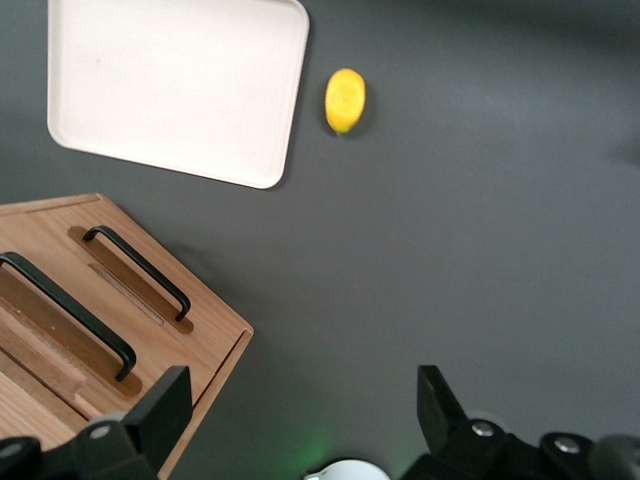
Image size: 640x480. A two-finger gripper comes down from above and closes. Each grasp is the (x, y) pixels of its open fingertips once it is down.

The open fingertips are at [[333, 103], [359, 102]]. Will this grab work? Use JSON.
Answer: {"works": false, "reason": "too_narrow"}

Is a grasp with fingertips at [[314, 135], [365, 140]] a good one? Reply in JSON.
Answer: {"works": false, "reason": "slips"}

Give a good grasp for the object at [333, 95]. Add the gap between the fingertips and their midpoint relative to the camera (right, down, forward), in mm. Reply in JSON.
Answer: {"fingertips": [[320, 103], [372, 102]], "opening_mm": 73, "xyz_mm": [31, -197, 552]}

